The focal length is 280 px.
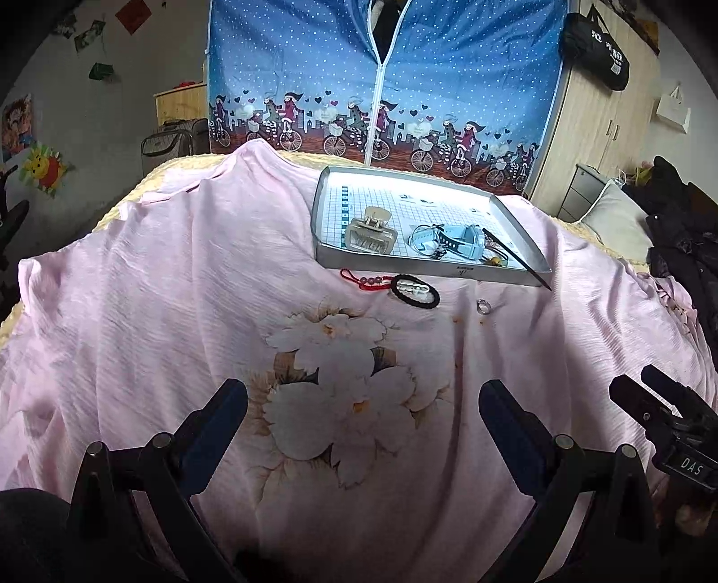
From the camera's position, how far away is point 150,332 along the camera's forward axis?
17.5cm

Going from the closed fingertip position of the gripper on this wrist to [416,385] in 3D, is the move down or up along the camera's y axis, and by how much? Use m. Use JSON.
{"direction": "down", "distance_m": 0.024}

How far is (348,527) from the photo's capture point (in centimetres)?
12.2

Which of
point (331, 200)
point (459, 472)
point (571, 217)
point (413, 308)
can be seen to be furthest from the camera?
point (571, 217)

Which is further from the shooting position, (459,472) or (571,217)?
(571,217)

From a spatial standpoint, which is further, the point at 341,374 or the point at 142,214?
the point at 142,214

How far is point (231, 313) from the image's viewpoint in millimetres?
199

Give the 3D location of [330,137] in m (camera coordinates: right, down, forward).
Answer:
(-0.124, -0.674, 0.975)

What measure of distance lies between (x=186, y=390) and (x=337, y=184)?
0.43 meters

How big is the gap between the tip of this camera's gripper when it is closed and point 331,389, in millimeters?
48

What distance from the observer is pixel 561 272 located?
37.4 cm

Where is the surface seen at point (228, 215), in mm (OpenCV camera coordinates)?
(-180, -119, 330)

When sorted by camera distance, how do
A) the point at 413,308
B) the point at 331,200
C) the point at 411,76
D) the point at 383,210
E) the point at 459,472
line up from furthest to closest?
the point at 411,76 → the point at 331,200 → the point at 383,210 → the point at 413,308 → the point at 459,472

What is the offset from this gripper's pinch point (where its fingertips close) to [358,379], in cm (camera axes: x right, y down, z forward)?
(-0.1, 1.8, 5.2)

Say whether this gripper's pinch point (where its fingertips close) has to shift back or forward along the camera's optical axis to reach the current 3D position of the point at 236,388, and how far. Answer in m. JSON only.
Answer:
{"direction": "back", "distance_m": 0.035}

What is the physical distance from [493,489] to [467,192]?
0.52 m

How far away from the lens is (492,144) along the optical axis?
3.007 feet

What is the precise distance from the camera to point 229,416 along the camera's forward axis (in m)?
0.09

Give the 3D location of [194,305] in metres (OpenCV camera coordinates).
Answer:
(-0.143, 0.003, 0.207)

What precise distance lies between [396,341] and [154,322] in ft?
0.67

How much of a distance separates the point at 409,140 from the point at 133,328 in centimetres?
109.9

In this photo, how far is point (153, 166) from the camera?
910 mm

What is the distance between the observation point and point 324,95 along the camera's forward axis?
843mm

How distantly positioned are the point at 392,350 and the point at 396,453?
0.08m

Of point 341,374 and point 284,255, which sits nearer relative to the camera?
point 341,374

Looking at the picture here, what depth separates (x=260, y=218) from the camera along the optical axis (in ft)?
1.12

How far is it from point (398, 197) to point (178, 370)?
42.7cm
